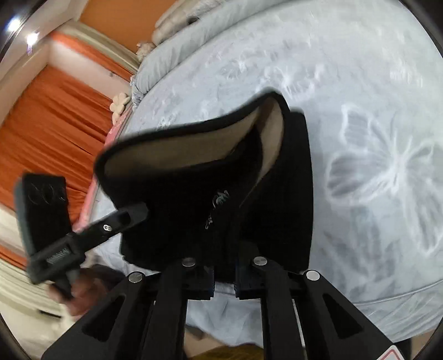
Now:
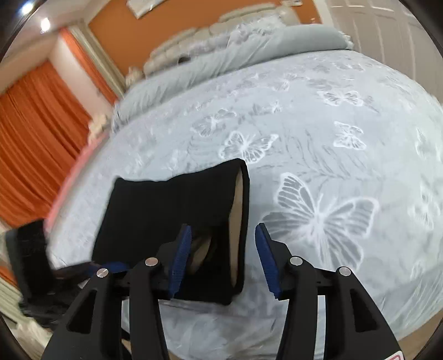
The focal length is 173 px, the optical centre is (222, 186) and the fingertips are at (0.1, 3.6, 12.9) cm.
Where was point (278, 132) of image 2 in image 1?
[323, 61]
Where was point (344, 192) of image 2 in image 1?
[417, 130]
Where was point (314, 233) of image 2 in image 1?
[397, 182]
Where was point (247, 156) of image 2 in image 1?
[293, 90]
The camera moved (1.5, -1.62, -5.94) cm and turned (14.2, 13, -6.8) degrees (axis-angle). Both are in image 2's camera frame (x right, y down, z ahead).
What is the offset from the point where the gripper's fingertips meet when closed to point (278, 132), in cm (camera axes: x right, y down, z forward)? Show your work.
Same point in image 1: (323, 61)
Lens distortion: too large to triangulate
Depth by eye ≈ 29.9 cm
Right of the camera ≈ 10.5 cm
Down from the camera ≈ -10.1 cm
Offset = (right, down, depth) - fingertips = (10.5, -10.1, 29.9) - (0.1, 3.6, 12.9) = (10.4, -13.7, 17.0) cm
Is that point where the fingertips would close? no
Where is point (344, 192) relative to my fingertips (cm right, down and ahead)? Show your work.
Same point in image 1: (417, 130)
Lens distortion: too large to triangulate
Depth by eye ≈ 17.6 cm
Right of the camera ≈ 15.1 cm
Down from the camera ≈ 0.7 cm
Offset = (right, down, depth) - fingertips = (15.1, 0.7, 17.6) - (0.1, 3.6, 12.9) = (15.0, -2.9, 4.7) cm
Is that point where the fingertips would close? no
